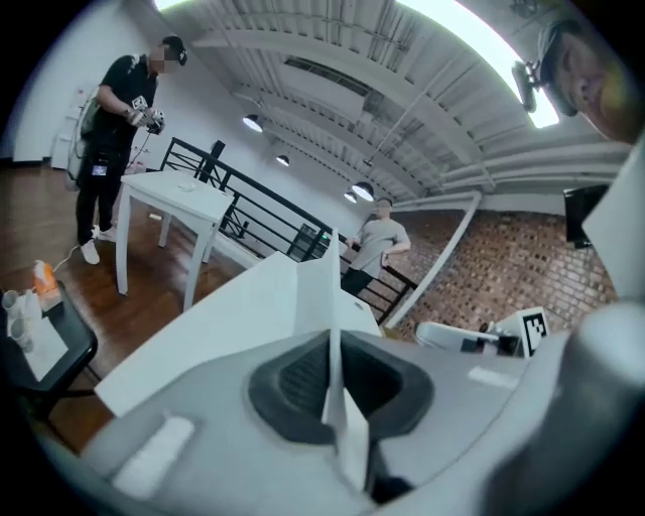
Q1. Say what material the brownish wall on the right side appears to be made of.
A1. Brick.

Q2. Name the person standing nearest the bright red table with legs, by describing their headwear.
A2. The table is white; that person wears a dark cap.

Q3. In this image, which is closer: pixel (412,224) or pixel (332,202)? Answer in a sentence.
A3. Between pixel (412,224) and pixel (332,202), the one more in the foreground is pixel (412,224).

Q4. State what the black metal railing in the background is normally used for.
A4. Keeping people from falling.

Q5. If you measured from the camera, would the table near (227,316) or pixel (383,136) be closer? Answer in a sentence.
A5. Of the table near (227,316) and pixel (383,136), the lower depth value goes to the table near (227,316).

